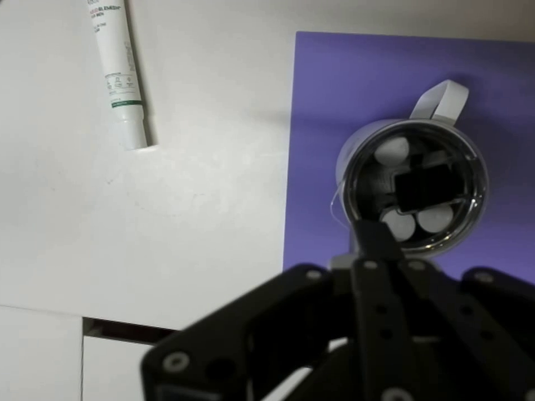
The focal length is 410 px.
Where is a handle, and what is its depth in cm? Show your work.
Pixel: (442, 101)
Edges: (433, 119), (452, 80)
Apparent span = √((452 - 433)² + (119 - 80)²) = 43 px
Actual span ≈ 2.7 cm
Distance = focal length × actual span / apparent span = 410 × 2.7 / 43 = 25.7 cm
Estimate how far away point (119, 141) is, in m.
0.347
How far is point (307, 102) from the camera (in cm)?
33.1
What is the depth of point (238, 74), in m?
0.330
